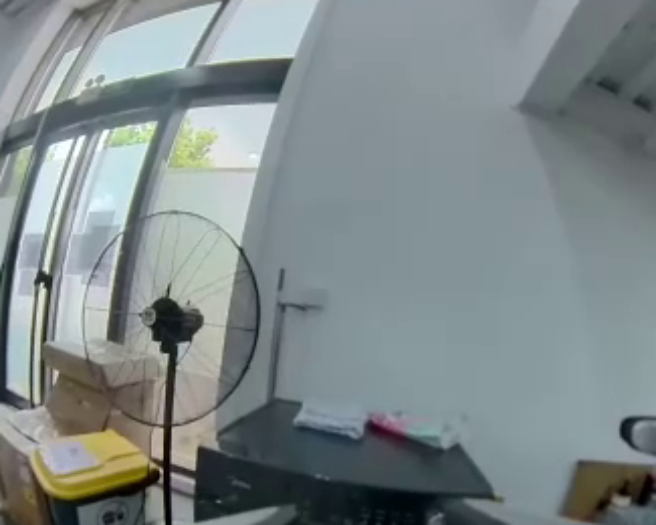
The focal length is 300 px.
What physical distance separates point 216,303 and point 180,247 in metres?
0.442

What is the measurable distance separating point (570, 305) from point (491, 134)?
86.8cm

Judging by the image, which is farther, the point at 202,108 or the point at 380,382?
the point at 202,108

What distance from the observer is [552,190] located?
1.245 meters

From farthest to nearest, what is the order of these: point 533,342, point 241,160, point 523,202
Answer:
1. point 241,160
2. point 523,202
3. point 533,342

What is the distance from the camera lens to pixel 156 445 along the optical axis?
1520 mm

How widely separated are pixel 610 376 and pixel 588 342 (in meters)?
0.217

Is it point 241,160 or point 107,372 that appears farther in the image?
point 241,160

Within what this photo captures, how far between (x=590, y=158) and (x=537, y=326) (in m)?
0.932

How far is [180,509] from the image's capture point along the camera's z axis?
1.267 m

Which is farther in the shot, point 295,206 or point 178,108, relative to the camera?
point 178,108

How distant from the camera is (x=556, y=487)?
0.909m

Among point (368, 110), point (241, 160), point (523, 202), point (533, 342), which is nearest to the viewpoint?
point (533, 342)

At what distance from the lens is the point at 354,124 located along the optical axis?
4.738ft

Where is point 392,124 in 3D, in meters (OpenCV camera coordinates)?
(0.283, -0.650, 1.417)

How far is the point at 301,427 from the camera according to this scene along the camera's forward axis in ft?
2.261

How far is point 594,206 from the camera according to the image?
3.933 feet

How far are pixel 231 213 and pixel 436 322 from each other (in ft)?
4.191

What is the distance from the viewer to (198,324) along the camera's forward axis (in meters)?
1.116

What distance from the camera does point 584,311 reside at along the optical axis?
1.093 metres

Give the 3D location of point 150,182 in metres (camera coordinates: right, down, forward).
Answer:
(-1.115, -0.551, 1.888)

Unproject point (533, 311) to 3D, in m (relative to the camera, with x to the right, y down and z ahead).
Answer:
(0.877, 0.167, 1.130)

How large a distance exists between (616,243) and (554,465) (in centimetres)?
111.5
